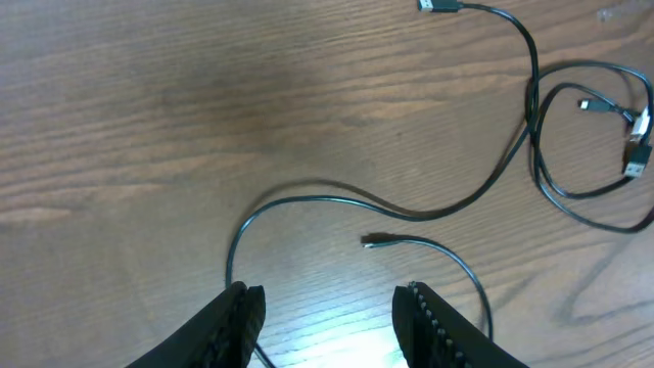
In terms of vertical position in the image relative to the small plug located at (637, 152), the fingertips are further down.
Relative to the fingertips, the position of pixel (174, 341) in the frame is lower.
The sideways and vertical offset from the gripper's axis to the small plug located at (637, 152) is 30.8cm to the right and 4.4cm down.
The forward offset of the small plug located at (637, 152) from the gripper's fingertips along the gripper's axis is 23.9cm.
